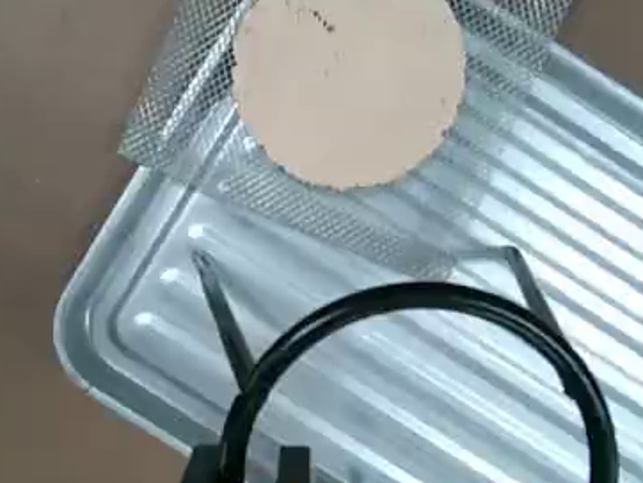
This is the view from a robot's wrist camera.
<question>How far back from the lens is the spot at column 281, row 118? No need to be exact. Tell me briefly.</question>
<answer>10 inches.</answer>
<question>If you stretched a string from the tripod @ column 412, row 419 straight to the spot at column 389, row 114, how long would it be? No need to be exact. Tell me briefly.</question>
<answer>5 inches</answer>
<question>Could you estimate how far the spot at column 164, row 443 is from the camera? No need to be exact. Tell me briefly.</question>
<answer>It's about 11 inches away.</answer>
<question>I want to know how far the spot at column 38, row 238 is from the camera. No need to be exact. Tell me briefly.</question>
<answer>Its depth is about 10 inches.</answer>
